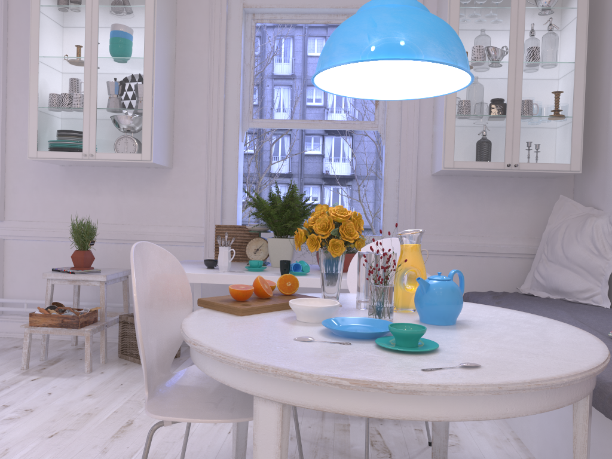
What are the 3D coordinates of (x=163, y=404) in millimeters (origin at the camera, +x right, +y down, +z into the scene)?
(-366, 450, 1360)

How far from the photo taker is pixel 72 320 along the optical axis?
298 centimetres

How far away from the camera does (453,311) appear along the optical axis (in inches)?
58.8

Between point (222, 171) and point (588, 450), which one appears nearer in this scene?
point (588, 450)

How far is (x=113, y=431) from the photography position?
223 centimetres

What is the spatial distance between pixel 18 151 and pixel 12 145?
6 cm

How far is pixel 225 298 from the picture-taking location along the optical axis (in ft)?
5.63

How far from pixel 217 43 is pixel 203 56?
135 millimetres

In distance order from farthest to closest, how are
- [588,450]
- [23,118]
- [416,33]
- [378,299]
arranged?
[23,118], [416,33], [378,299], [588,450]

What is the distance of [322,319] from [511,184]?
2.54 metres

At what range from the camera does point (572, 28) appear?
10.3 feet

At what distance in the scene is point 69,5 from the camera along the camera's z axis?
11.0 ft

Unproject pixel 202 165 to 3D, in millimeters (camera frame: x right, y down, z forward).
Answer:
(-727, -446, 3714)

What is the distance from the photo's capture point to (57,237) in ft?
12.4

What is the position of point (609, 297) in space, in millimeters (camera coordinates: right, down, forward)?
(1735, 388, 3031)

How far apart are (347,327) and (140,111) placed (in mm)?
2453

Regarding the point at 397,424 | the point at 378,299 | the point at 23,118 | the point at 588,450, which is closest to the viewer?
the point at 588,450

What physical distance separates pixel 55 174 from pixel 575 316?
342cm

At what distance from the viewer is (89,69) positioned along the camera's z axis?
132 inches

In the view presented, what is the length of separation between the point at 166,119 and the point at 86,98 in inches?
19.8

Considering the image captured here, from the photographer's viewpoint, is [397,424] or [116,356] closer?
[397,424]

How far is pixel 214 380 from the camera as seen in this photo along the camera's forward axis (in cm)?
158
